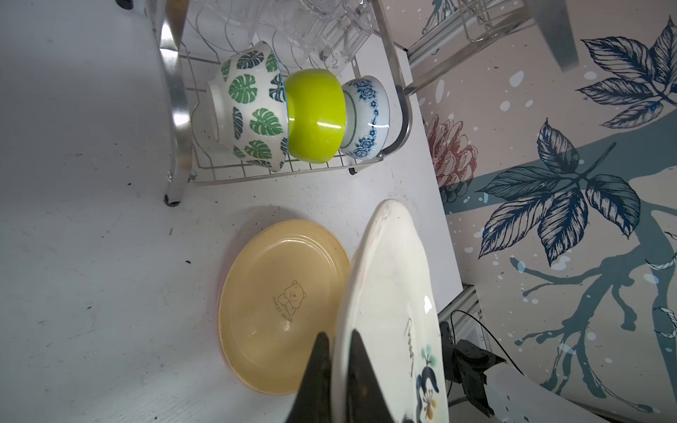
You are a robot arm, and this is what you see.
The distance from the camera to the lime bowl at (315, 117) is 10.2 inches.
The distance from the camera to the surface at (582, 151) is 21.0 inches.
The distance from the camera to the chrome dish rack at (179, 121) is 6.5 inches.
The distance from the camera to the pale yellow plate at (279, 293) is 12.6 inches.
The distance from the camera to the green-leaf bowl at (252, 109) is 8.2 inches.
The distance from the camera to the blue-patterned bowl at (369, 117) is 12.5 inches.
